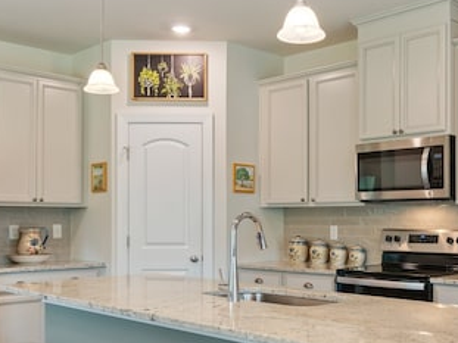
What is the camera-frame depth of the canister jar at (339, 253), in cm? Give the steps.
Edges: (338, 241), (337, 269)
True size across the line of sight ≈ 21.7 cm
Size in the image = √((338 - 337)² + (269 - 241)²) = 28 px
Focal length ≈ 630 px
Depth = focal length · true size / size in the image = 630 · 21.7 / 28 = 488.2 cm
